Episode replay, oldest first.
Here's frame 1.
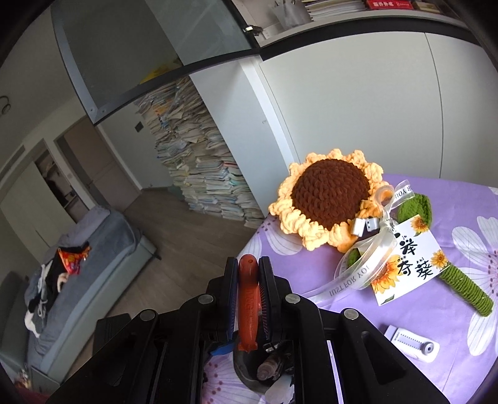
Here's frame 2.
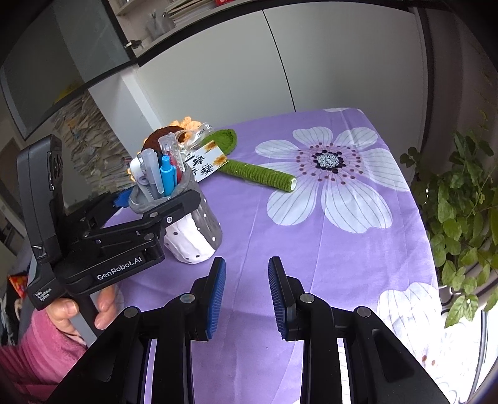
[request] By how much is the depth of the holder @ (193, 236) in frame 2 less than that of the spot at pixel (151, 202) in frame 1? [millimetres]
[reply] 2405
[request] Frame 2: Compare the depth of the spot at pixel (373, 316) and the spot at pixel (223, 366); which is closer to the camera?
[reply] spot at pixel (373, 316)
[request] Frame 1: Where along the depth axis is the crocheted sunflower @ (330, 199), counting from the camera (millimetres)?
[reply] 256
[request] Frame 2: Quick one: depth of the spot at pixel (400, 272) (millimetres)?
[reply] 133
